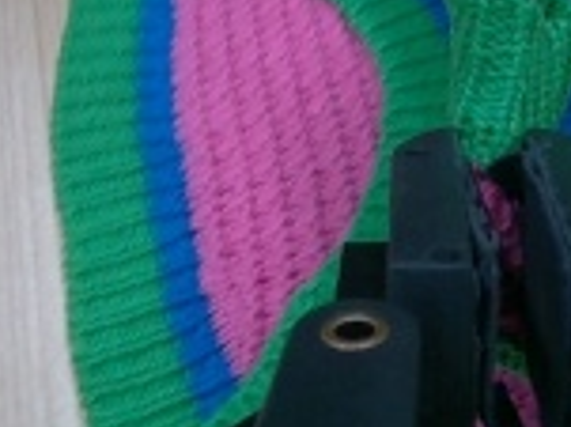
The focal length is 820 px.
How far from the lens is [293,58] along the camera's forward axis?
0.561ft

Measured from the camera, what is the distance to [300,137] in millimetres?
162

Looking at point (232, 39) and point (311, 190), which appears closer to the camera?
point (311, 190)

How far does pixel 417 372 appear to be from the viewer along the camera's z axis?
66mm

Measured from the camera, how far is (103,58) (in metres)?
0.179

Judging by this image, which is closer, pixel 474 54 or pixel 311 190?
pixel 474 54

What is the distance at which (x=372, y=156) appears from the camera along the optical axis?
0.514 feet

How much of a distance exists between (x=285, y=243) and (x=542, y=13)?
60 mm

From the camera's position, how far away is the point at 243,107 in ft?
0.550

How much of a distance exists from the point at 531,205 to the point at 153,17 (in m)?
0.115

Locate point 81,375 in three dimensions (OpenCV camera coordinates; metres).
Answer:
(-0.033, 0.027, 0.149)

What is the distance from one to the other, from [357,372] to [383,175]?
0.081 metres

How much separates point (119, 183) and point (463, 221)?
9.6cm

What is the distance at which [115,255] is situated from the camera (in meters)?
0.159

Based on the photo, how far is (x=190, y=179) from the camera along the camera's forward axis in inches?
6.42

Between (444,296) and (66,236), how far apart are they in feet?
0.335

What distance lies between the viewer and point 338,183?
154 mm

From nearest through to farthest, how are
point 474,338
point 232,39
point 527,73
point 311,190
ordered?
point 474,338, point 527,73, point 311,190, point 232,39

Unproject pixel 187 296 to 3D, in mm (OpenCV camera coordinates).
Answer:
(-17, 14, 153)

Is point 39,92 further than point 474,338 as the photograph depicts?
Yes

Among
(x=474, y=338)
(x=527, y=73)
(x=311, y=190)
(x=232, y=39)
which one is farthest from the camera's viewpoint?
(x=232, y=39)

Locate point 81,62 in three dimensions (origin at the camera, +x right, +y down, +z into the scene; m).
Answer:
(-0.042, -0.032, 0.180)

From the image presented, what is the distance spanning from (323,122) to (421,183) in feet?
0.239
